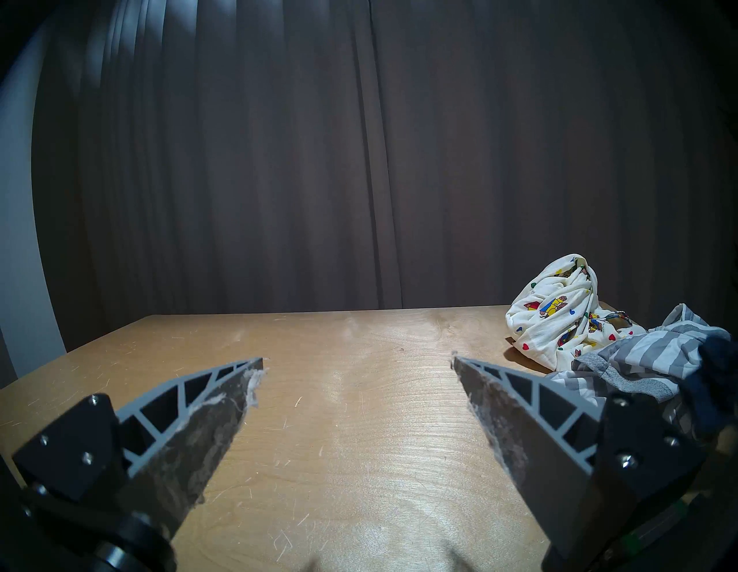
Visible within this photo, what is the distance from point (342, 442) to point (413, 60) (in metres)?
1.194

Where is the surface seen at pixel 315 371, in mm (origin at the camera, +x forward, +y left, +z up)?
(419, 75, -131)

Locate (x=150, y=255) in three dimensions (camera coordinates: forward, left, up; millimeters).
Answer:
(1304, 1089, 147)

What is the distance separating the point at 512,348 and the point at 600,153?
1.001 m

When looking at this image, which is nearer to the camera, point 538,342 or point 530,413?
point 530,413

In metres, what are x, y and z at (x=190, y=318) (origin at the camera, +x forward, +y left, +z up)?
(0.765, 0.499, -0.096)

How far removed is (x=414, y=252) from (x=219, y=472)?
3.159ft

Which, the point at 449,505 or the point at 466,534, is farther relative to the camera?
the point at 449,505

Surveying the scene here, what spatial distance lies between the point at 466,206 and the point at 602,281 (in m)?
0.632

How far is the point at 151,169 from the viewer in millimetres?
1193

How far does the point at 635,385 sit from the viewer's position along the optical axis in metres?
0.223

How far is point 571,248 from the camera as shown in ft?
3.265

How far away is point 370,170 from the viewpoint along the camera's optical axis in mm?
1029

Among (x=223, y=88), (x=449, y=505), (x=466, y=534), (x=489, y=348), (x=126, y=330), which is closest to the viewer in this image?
(x=466, y=534)

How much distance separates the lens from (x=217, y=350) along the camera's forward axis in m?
0.530

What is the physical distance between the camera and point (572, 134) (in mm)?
894

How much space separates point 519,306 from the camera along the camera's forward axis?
1.252ft

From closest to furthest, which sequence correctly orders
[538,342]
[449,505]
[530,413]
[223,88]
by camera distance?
1. [530,413]
2. [449,505]
3. [538,342]
4. [223,88]

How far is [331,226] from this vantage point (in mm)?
1103

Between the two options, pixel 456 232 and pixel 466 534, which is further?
pixel 456 232

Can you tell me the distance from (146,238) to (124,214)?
212 millimetres

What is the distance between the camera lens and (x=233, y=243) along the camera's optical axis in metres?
1.195

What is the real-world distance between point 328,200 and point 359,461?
97.5cm
